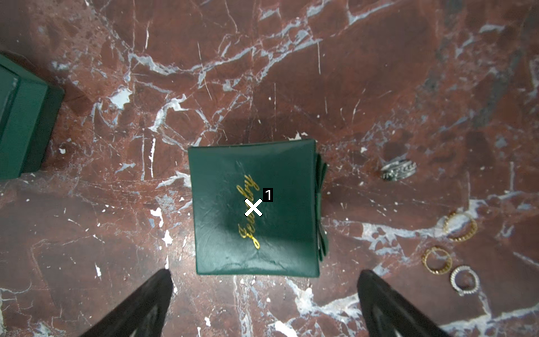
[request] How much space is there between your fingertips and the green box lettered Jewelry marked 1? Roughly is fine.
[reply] approximately 38 mm
